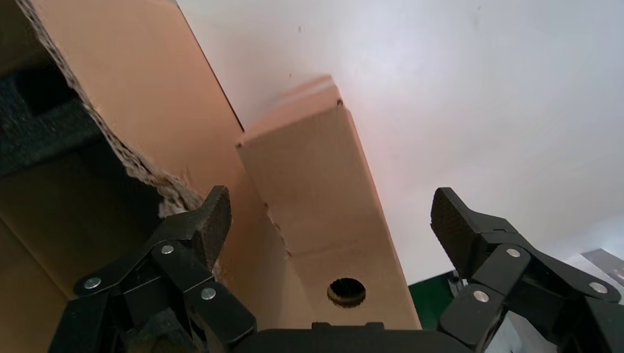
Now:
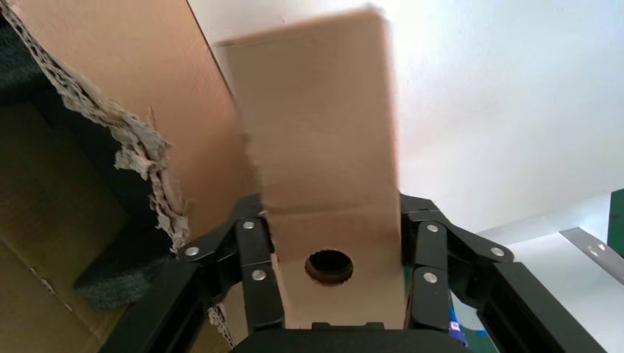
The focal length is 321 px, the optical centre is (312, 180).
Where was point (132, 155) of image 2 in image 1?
[173, 207]
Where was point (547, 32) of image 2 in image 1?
[522, 80]
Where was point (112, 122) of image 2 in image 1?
[160, 183]
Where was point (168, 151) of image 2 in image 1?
[200, 202]
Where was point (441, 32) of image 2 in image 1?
[428, 85]
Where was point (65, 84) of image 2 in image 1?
[129, 159]
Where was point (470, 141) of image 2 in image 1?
[464, 176]
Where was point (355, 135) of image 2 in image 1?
[343, 194]
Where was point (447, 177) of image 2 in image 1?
hidden
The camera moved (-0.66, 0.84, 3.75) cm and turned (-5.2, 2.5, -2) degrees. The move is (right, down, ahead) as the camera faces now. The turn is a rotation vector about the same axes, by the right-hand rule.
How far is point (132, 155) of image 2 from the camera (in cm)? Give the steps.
Same point in image 1: (173, 207)
Lens distortion: small
Without the rotation = (173, 207) rotated by (5.2, -2.5, 2) degrees = (156, 173)
Parallax in x = 156 - 132 = 24 px
Pixels from centre = 156 - 312 = -156 px
Depth = (focal length × move right - pixels from centre × move ahead) / parallax = (321 × (-0.66) - (-156) × 3.75) / 24 = (-211.86 - (-585)) / 24 = 373.14 / 24 = 15.5 cm
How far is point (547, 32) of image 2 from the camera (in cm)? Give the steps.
Same point in image 1: (522, 80)
Lens distortion: small
Without the rotation = (522, 80) rotated by (5.2, -2.5, 2) degrees = (513, 58)
Parallax in x = 513 - 547 = -34 px
Pixels from centre = 513 - 312 = 201 px
Depth = (focal length × move right - pixels from centre × move ahead) / parallax = (321 × (-0.66) - 201 × 3.75) / (-34) = (-211.86 - 753.75) / (-34) = -965.61 / (-34) = 28.4 cm
